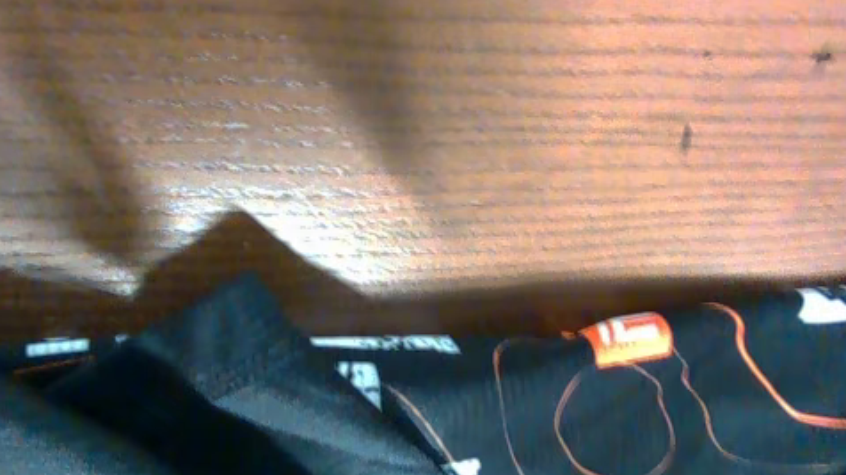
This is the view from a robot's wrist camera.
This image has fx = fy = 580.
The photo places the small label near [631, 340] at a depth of 15 cm.
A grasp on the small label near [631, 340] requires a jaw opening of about 1 cm.
